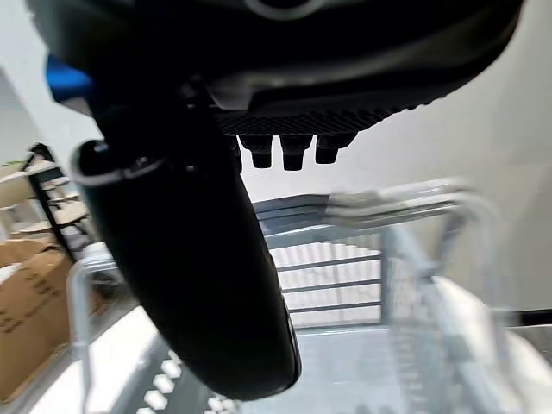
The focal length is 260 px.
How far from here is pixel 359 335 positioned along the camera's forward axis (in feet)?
1.294

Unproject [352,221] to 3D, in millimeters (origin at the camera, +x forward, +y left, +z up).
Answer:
(194, -57, -4)

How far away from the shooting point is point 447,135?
1.643 feet

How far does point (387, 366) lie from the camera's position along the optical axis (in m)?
0.349

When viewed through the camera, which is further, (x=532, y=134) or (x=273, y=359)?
(x=532, y=134)

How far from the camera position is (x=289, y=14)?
42 millimetres

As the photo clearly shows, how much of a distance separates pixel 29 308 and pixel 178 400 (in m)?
1.127

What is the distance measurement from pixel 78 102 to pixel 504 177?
0.687 meters

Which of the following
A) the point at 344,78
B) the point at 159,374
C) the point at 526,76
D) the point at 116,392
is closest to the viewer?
the point at 344,78

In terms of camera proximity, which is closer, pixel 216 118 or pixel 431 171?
pixel 216 118

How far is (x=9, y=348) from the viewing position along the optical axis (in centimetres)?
90.8

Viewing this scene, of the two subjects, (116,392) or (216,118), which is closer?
(216,118)

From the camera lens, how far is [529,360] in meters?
0.306

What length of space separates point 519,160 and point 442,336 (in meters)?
0.490

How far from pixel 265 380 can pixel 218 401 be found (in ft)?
1.006

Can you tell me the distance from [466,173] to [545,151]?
138 millimetres

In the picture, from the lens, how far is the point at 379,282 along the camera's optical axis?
1.126 ft

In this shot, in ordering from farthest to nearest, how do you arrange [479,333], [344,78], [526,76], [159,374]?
[526,76], [479,333], [159,374], [344,78]

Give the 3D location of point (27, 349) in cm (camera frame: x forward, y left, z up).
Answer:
(95.1, 92.4, -49.8)

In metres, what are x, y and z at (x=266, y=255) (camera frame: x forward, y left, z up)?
(0.064, 0.002, -0.010)

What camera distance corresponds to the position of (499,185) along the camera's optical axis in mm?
528

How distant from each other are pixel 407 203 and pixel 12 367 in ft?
4.532

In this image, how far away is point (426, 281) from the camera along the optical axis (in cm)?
22.4
